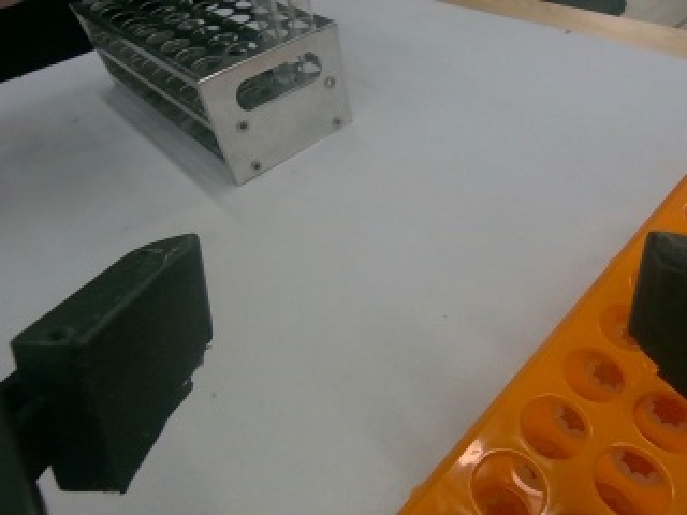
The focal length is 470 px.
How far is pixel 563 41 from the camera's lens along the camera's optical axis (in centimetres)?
38.8

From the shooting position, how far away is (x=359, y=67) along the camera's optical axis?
0.412 meters

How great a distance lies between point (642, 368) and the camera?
5.29 inches

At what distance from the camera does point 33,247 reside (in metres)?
0.309

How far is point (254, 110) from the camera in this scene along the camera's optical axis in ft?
0.980

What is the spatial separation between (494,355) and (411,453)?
2.23 inches

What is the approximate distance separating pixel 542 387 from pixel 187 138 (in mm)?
323

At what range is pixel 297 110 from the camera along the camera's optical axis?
0.318 meters

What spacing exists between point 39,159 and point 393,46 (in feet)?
1.026

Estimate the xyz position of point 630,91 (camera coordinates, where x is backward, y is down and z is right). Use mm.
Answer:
(-321, -122, 209)

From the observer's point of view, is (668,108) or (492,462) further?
(668,108)

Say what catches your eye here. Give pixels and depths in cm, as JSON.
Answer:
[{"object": "orange rack", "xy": [619, 408], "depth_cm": 12.8}, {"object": "metal rack", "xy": [222, 74], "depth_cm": 27.5}]

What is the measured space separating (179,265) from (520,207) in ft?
0.726

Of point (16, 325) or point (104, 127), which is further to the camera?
point (104, 127)

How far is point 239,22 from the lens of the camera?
0.323m

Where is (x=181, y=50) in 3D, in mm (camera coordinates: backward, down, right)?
(-305, -131, -102)

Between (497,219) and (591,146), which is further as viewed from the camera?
(591,146)

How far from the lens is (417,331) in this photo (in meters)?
0.216
